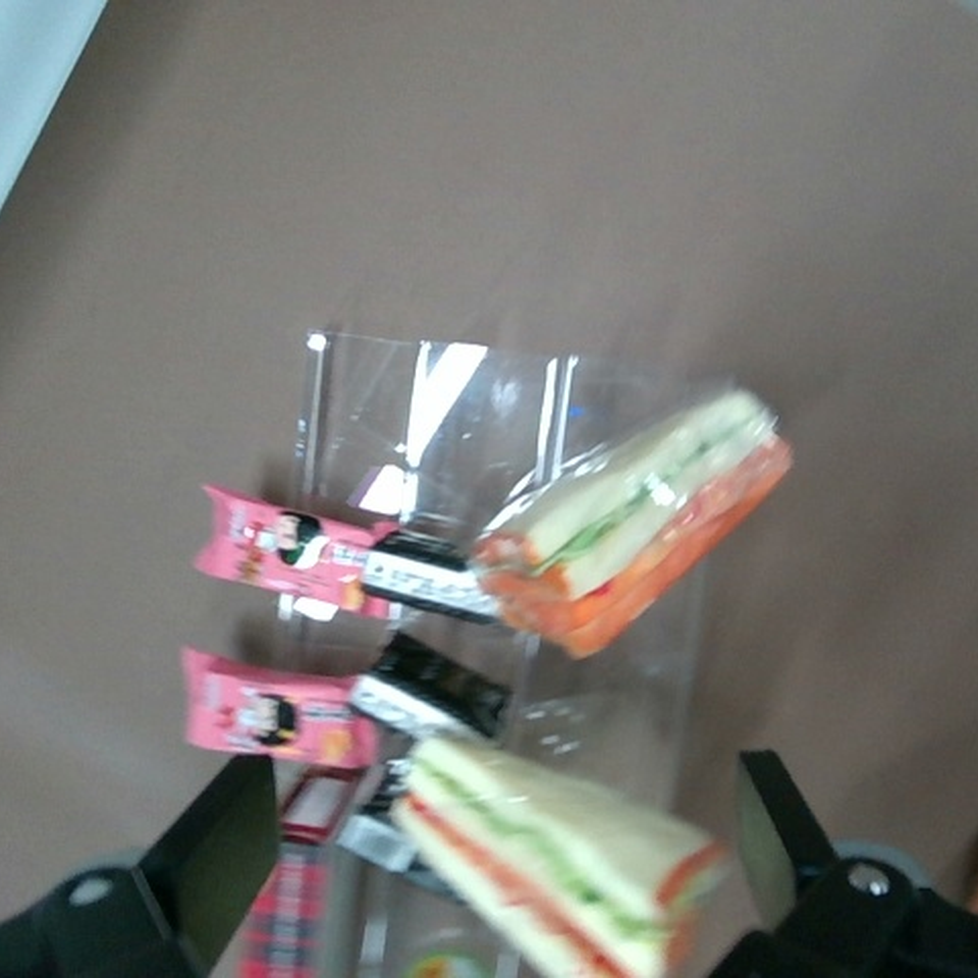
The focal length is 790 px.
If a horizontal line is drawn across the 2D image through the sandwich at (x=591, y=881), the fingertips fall above it.
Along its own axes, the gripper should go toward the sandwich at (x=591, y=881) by 2.0 cm to the right and 10.9 cm down.
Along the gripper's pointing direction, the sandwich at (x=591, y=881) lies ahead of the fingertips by 12.3 cm.
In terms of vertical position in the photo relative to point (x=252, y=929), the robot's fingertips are further up.
